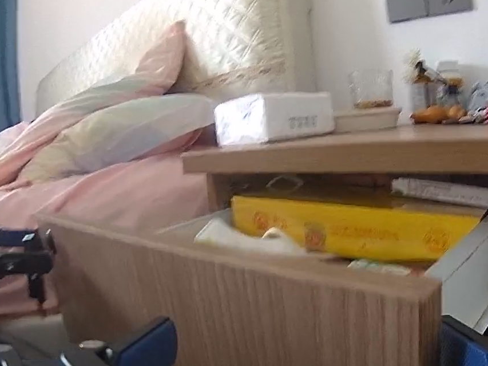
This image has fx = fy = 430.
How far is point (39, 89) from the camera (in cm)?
185.4
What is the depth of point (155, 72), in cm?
92.0
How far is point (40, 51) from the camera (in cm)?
210.6
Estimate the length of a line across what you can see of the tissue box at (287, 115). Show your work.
Physical size ~ 16.0 cm
Edge pixels: (215, 121), (333, 112)
Apparent size = sqrt((333 - 215)**2 + (121 - 112)**2) = 118 px
